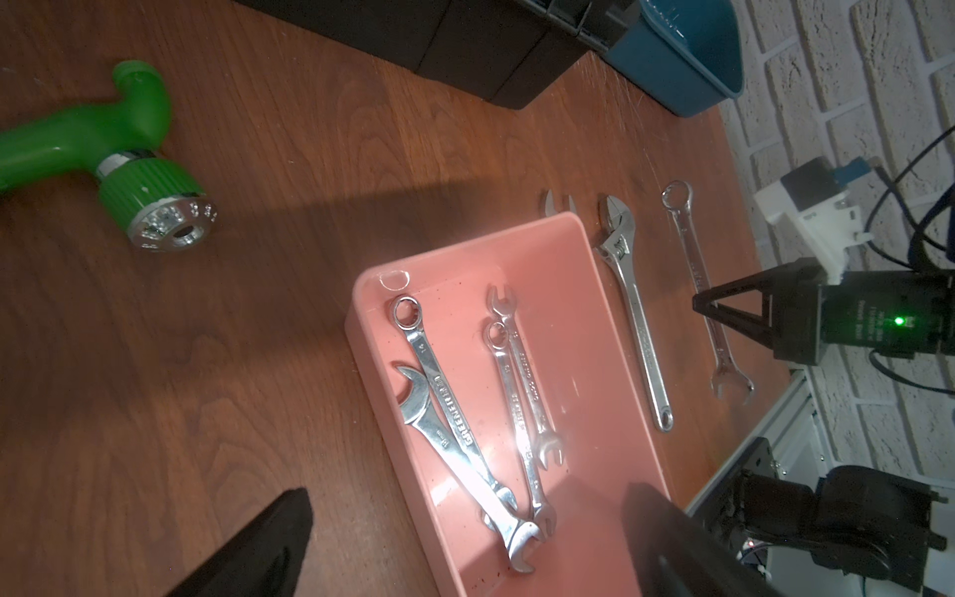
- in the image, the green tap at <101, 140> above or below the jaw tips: above
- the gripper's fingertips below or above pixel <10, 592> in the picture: above
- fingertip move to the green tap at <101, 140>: 7 in left, 3 in up and 4 in forward
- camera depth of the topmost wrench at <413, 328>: 9 in
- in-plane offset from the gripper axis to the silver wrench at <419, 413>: 1 in left and 3 in down
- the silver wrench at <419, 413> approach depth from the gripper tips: 4 in
